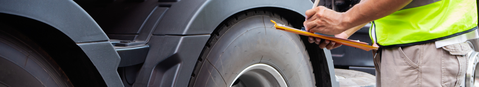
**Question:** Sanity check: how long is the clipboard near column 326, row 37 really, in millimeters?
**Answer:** 300 mm

